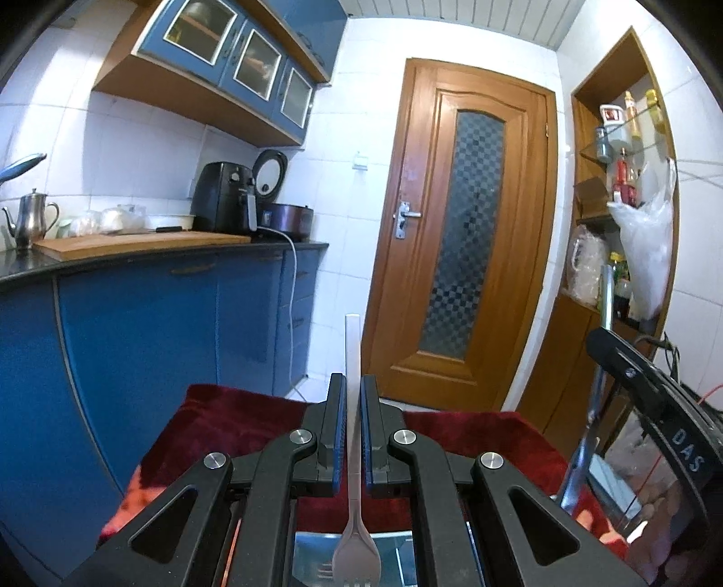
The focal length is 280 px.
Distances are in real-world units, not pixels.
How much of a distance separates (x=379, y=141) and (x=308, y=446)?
146.7cm

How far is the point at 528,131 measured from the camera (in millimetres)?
1007

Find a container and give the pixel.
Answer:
[398, 561]

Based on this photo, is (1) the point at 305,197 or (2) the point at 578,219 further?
(1) the point at 305,197

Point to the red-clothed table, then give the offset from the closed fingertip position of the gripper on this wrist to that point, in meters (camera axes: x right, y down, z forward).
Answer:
(234,420), offset (-0.164, 0.117, 0.202)

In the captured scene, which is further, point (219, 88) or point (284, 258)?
point (284, 258)

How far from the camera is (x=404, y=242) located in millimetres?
1295

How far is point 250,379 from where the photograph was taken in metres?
0.997

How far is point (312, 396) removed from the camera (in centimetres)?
147.4

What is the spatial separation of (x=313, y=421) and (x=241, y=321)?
0.864 meters

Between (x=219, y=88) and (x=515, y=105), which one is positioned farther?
(x=515, y=105)

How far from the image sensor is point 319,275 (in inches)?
57.75

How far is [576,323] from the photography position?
0.831 meters

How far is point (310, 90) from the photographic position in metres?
1.165

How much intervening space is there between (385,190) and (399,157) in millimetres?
183

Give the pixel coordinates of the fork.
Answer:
(355, 552)

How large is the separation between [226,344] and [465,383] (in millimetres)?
1171

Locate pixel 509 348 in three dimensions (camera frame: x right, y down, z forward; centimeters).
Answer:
(79.4, 20.5, 127.8)

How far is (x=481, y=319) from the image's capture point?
1.292 m

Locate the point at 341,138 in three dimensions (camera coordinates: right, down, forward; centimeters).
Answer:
(-7.5, -89.5, 127.3)
